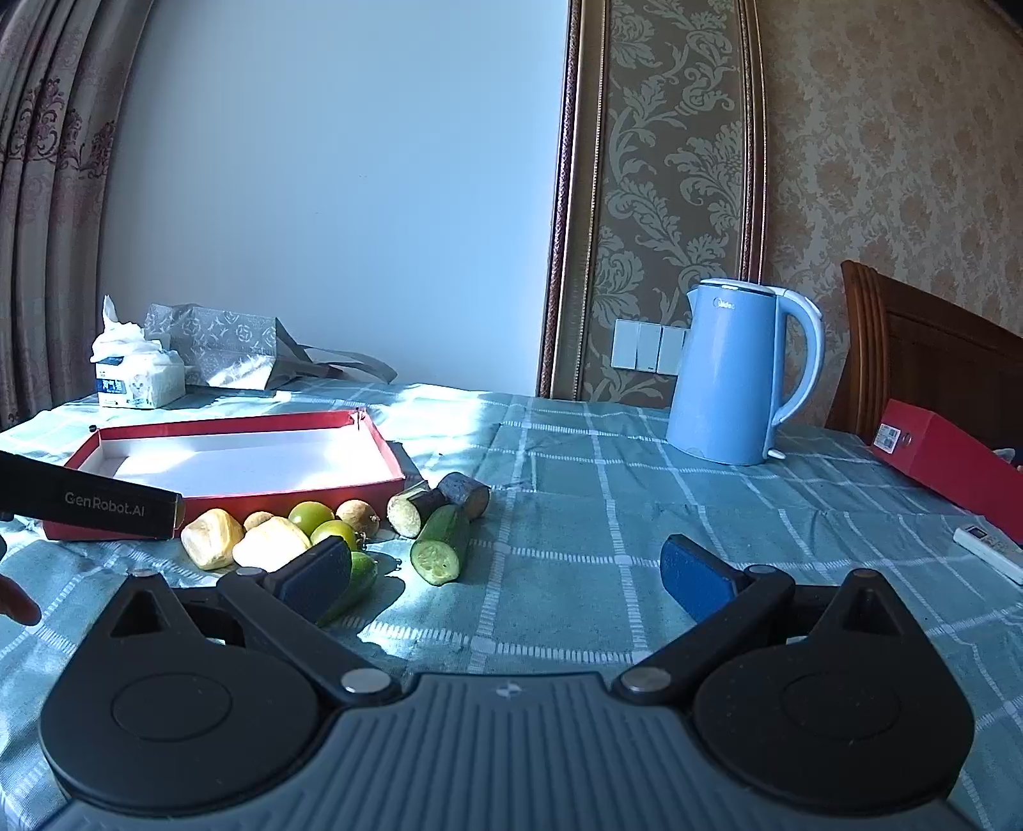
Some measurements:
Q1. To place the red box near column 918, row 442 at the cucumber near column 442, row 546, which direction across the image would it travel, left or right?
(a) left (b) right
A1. a

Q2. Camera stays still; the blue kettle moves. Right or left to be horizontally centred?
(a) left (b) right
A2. a

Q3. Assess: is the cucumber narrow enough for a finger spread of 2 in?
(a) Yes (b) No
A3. a

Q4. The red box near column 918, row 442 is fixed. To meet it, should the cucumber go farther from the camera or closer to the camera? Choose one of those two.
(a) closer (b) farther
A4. b

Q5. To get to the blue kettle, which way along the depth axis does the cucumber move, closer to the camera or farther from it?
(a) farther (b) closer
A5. a

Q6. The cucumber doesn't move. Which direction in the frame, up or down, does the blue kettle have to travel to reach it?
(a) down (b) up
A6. a

